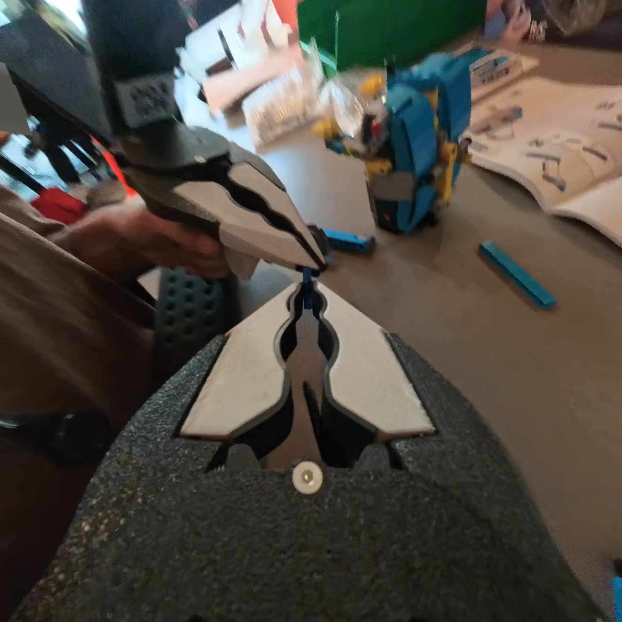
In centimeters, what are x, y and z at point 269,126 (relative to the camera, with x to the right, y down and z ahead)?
(-7.4, -32.7, 46.3)

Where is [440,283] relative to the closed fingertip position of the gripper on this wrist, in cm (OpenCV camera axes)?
(11.3, -0.9, 7.4)

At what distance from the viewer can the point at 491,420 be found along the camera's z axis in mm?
167

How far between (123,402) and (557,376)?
1.040 ft

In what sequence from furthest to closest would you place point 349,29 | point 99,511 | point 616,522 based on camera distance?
point 349,29
point 616,522
point 99,511

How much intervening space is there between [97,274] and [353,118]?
1.181 ft

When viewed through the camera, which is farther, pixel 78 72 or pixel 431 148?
pixel 78 72

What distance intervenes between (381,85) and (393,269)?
0.157 m

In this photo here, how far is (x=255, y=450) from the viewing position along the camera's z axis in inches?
2.75

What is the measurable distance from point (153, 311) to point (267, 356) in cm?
26.4

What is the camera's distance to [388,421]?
0.066 metres

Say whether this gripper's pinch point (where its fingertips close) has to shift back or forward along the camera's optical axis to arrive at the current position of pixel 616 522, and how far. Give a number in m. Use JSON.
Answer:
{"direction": "back", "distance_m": 0.022}

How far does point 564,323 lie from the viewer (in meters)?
0.180

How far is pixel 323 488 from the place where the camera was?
0.050m

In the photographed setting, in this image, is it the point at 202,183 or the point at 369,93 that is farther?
the point at 369,93

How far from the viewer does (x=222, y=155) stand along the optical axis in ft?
0.612

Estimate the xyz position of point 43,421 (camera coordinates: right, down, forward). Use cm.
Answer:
(-16.6, 6.8, 16.2)

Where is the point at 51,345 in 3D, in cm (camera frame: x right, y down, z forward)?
(-18.0, 2.4, 18.0)

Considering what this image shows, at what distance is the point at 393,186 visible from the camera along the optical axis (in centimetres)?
21.6

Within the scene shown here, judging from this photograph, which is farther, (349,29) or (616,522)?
(349,29)

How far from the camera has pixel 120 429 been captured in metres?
0.204

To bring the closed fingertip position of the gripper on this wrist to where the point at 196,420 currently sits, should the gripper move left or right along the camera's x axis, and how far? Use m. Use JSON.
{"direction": "left", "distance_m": 0.028}

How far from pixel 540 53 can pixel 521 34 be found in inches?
2.05

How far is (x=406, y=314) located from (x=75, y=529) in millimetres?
217

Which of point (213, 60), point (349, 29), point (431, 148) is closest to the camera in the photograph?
point (431, 148)

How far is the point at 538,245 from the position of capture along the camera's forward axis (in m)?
0.214

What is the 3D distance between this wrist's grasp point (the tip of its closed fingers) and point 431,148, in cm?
13.8
